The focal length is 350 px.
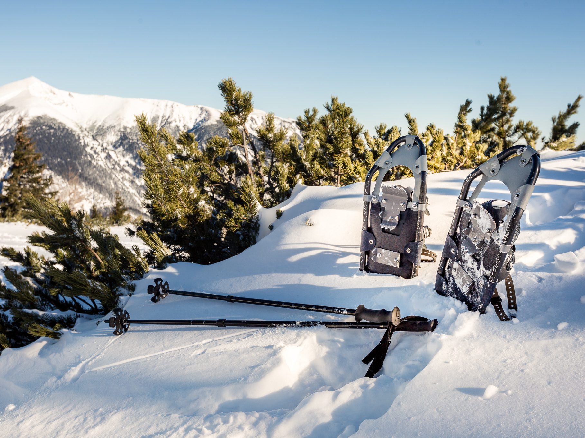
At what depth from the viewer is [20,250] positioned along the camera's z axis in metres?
10.7

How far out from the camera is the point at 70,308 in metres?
4.39

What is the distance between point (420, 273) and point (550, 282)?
2.99 ft

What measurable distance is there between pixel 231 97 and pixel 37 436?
4.33 m

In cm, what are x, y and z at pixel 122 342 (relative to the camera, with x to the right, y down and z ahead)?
(-144, 104, 296)

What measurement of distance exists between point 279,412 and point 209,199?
3.77 meters

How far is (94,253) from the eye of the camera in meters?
4.13

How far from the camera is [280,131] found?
5.96m

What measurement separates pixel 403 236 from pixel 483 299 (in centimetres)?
82

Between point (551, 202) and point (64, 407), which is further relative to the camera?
point (551, 202)

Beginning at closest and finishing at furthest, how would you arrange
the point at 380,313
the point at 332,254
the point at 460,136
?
the point at 380,313
the point at 332,254
the point at 460,136

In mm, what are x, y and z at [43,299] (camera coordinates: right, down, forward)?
(-2996, 965, 4227)

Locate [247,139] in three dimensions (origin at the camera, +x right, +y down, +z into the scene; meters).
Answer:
(-0.71, -1.26, 5.51)

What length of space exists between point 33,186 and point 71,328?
28.3 meters

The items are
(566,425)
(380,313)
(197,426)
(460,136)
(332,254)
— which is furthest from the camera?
(460,136)

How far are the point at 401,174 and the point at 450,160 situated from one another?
1.26 m

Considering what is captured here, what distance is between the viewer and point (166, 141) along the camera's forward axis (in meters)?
5.01

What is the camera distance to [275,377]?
210 cm

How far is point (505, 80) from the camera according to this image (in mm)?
9983

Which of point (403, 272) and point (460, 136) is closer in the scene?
point (403, 272)

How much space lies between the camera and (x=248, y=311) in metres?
3.02

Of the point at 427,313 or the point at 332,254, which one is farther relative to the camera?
the point at 332,254

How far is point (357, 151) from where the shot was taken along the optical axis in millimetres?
6385
